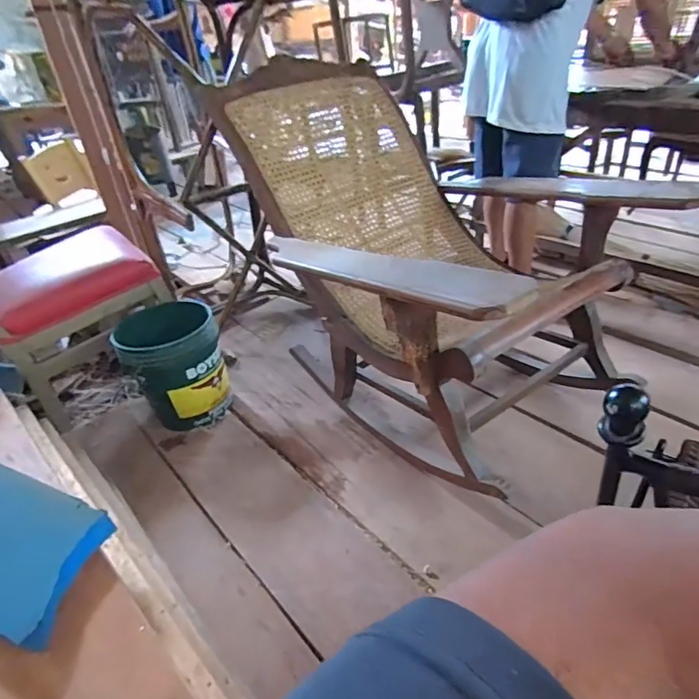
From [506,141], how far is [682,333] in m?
0.991

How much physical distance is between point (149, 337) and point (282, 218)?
1.758 feet

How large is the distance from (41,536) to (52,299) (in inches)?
38.51

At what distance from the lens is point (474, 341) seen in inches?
40.72

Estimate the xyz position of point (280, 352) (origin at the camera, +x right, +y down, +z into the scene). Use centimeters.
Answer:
(-25.8, 2.3, 198.7)

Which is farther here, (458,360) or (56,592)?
(458,360)

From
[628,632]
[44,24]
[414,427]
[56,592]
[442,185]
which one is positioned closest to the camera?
[628,632]

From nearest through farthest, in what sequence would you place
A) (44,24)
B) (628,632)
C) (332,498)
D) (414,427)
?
(628,632)
(332,498)
(414,427)
(44,24)

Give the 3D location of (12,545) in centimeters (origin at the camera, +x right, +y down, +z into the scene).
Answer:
(-55.6, 33.1, 84.8)

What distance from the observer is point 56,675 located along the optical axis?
0.708 meters

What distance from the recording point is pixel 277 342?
204.3 cm

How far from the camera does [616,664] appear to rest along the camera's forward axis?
0.118 m

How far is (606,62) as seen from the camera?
2.036 meters

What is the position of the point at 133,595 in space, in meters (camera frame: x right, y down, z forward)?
(-0.361, 0.419, 0.834)

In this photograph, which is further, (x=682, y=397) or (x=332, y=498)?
(x=682, y=397)

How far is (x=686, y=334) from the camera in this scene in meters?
1.794

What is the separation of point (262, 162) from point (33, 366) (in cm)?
99.4

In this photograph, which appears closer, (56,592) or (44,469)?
(56,592)

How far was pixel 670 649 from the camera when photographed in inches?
4.69

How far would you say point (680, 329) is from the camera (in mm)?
1811

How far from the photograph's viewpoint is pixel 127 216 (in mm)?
2359

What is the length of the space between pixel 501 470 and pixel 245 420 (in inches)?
32.86

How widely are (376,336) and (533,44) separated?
0.988 m
